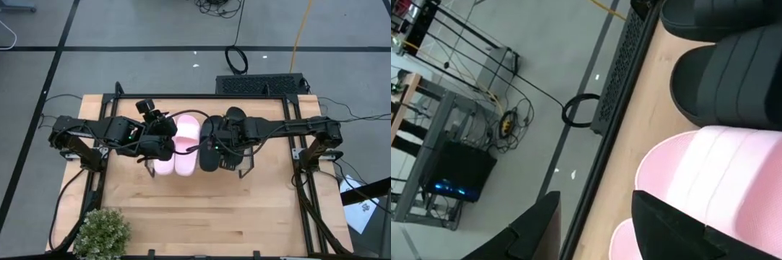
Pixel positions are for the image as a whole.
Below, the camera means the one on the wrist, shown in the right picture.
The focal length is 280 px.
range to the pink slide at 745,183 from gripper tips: 0.15 metres.
